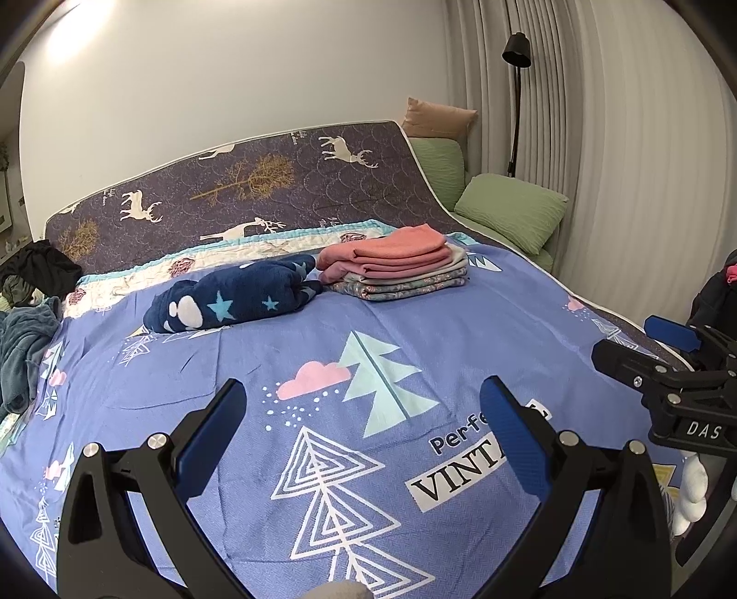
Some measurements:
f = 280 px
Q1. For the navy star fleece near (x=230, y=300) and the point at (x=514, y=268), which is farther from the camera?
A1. The point at (x=514, y=268).

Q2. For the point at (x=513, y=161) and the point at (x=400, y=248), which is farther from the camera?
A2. The point at (x=513, y=161).

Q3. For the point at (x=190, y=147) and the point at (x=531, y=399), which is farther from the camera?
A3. The point at (x=190, y=147).

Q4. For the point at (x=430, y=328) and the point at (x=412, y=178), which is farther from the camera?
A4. The point at (x=412, y=178).

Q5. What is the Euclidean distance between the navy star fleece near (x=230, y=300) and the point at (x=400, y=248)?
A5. Roughly 306 mm.

